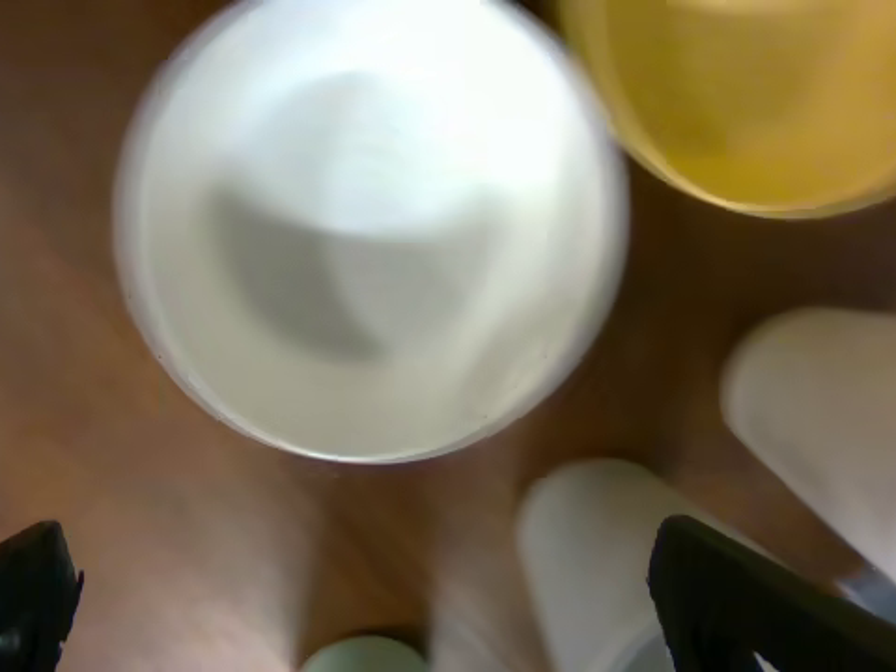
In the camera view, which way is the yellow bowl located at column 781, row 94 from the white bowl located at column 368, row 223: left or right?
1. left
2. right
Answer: 2. right
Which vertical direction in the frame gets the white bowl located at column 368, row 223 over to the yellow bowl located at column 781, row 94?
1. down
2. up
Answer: 2. up
